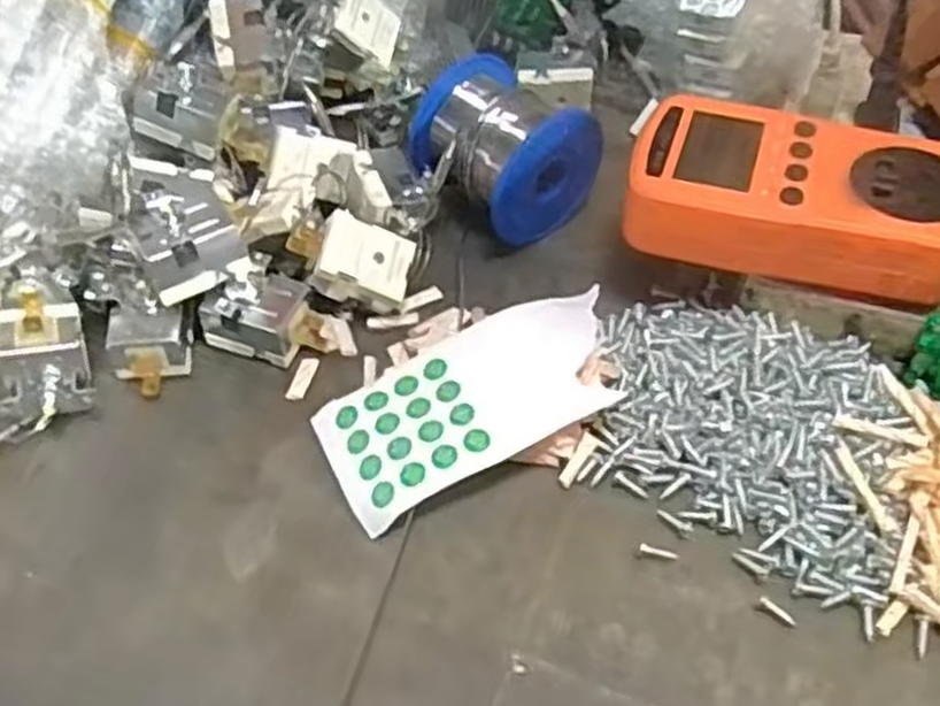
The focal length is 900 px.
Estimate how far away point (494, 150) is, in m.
0.389
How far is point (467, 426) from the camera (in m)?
0.337
